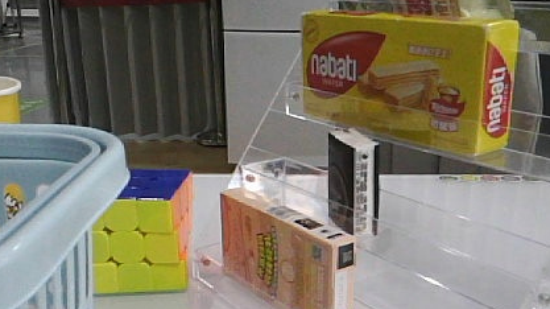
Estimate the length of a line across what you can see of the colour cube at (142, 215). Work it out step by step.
Physical size ≈ 11.5 cm
Opposite edges: (142, 169), (142, 291)
Size in the image = 291 - 169 = 122 px
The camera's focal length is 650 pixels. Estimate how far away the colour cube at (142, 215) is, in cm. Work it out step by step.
Depth = focal length × physical size / size in the image = 650 × 11.5 / 122 = 61.3 cm
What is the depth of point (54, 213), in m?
0.248
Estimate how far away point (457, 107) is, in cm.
46.1
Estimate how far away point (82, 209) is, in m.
0.273
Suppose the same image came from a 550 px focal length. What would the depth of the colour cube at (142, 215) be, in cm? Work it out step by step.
Depth = focal length × physical size / size in the image = 550 × 11.5 / 122 = 51.8 cm
